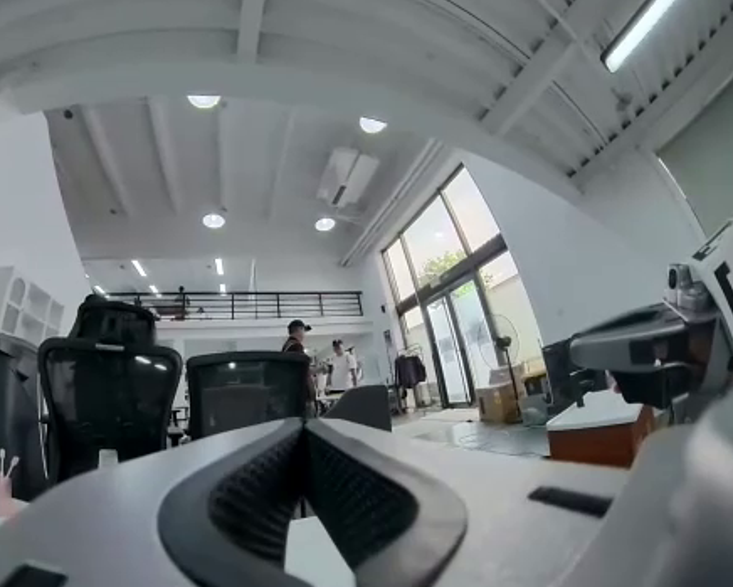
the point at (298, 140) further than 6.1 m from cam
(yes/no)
No.
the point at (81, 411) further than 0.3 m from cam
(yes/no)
Yes.
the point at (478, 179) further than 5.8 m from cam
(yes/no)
No.
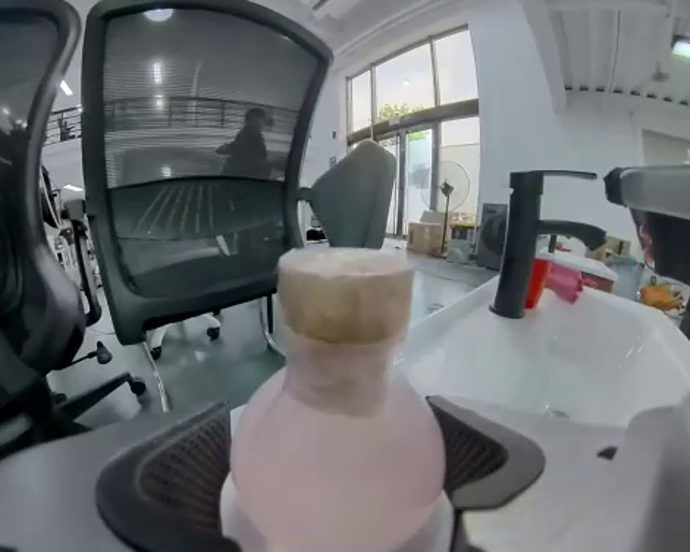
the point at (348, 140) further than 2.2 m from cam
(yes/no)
Yes.
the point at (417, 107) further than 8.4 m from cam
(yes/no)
No.
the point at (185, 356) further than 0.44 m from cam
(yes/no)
Yes.
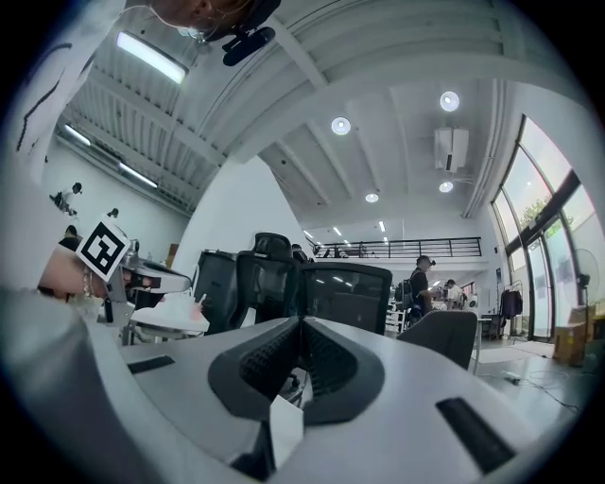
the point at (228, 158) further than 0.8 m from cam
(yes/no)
Yes.
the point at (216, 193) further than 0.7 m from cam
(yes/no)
Yes.
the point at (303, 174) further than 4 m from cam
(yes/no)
Yes.
